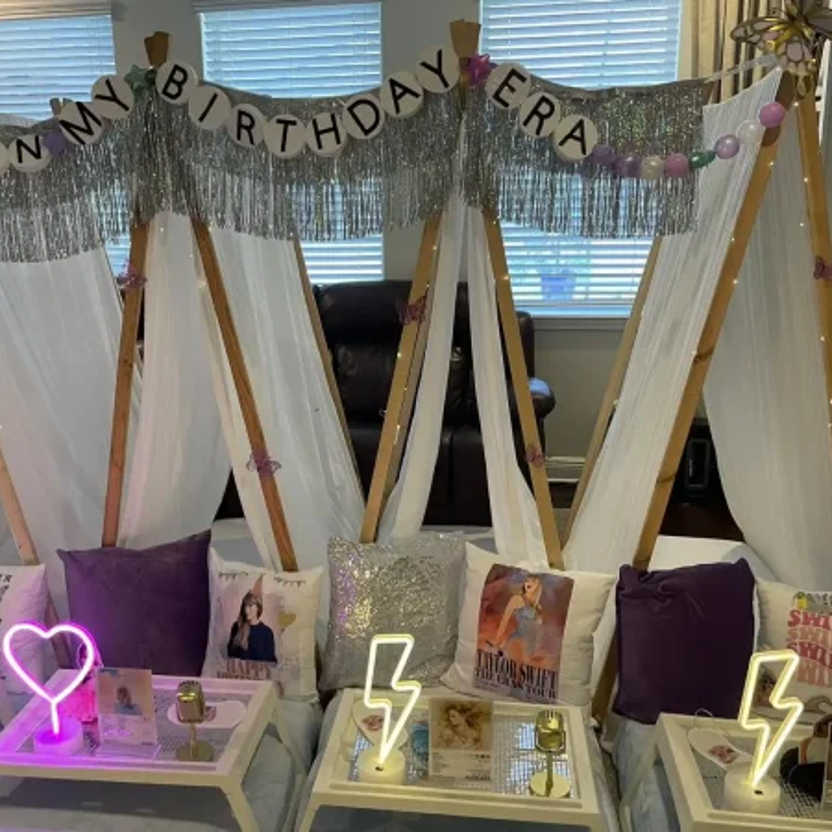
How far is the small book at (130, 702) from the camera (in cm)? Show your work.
Edge pixels: (128, 668), (128, 745)
True size ≈ 15.5 cm
Apparent size = 745 − 668 = 77 px
Focal length ≈ 850 px
Depth = focal length × true size / apparent size = 850 × 15.5 / 77 = 171.1 cm
